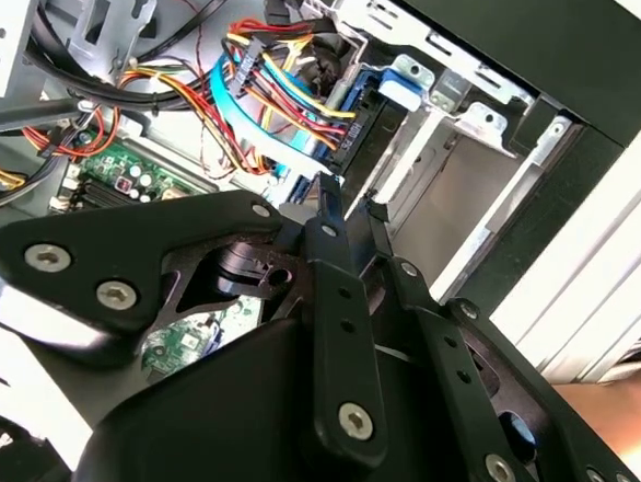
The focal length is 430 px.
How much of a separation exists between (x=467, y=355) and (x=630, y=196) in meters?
0.357

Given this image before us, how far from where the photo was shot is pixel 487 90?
0.164m

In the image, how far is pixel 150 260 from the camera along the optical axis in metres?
0.078

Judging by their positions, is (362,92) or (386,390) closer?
(386,390)

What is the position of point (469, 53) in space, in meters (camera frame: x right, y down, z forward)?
(0.055, -0.069, 0.159)

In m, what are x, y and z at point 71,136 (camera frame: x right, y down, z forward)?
(-0.182, -0.076, 0.314)

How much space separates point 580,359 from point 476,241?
1.056ft

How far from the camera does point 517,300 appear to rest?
0.395 metres

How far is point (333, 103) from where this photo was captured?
0.189m

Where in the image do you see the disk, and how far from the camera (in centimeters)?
(358, 107), 17.6 centimeters

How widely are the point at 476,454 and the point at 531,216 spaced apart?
131 millimetres

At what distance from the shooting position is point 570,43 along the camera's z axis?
153 millimetres

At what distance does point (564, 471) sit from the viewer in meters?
0.080

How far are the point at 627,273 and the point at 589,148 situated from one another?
0.290 m

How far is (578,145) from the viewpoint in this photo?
0.165 meters

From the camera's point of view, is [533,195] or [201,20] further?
[201,20]

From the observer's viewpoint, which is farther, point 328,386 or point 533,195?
point 533,195

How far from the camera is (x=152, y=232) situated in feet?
0.277
